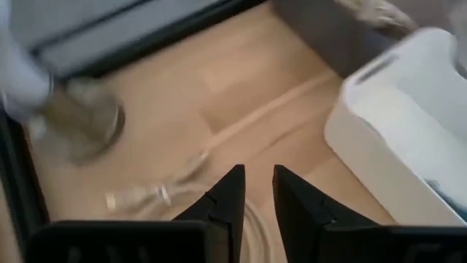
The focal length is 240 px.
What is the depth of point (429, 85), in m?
0.26
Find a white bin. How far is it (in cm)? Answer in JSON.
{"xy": [396, 131], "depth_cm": 27.4}
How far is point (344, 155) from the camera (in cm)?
25.7
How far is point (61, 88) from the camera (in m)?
0.22
